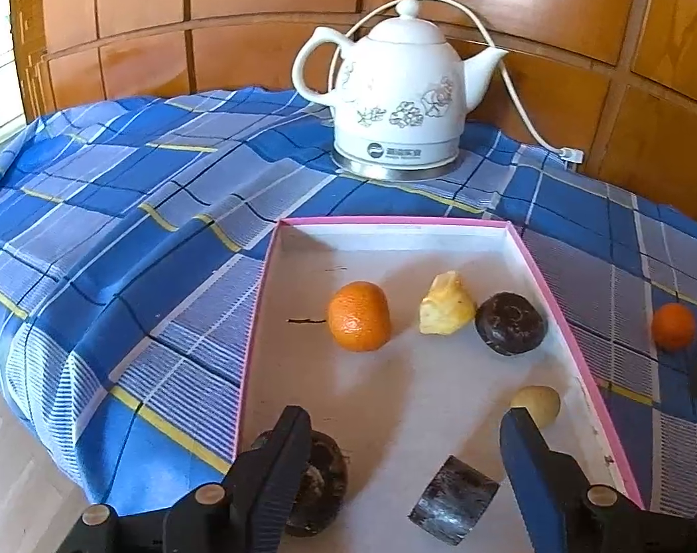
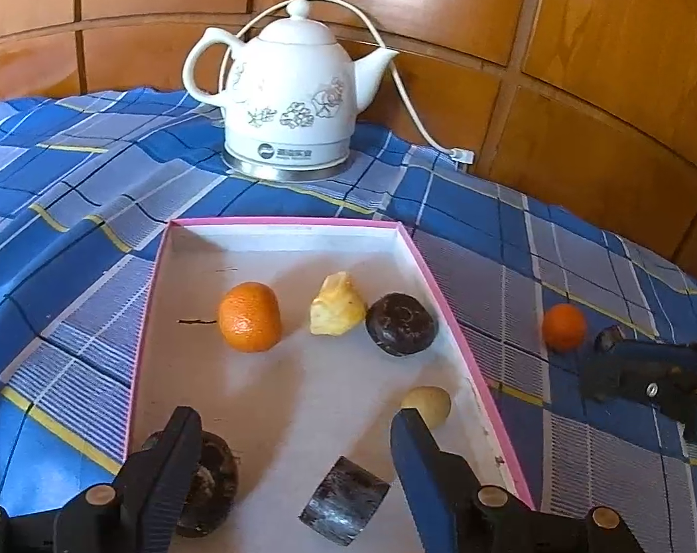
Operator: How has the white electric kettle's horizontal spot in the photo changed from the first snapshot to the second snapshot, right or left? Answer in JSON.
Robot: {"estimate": "left"}
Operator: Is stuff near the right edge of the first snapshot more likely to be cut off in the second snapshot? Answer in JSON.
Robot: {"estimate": "no"}
